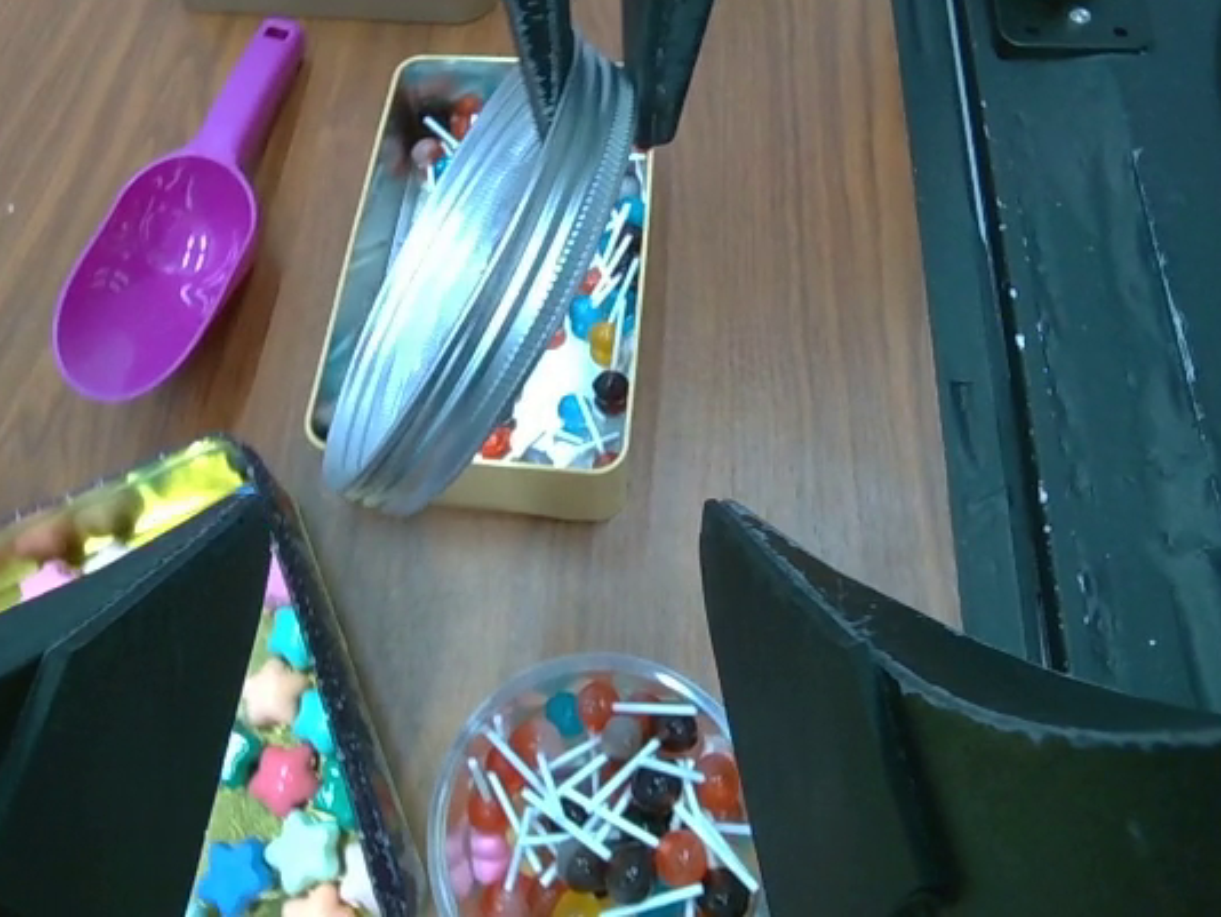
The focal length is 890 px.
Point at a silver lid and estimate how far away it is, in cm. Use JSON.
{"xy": [536, 195], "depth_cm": 12.6}
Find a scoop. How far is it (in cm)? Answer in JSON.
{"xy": [170, 252], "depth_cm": 39.1}
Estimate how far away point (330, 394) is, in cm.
32.8
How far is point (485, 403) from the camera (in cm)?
12.3
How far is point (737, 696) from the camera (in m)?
0.126
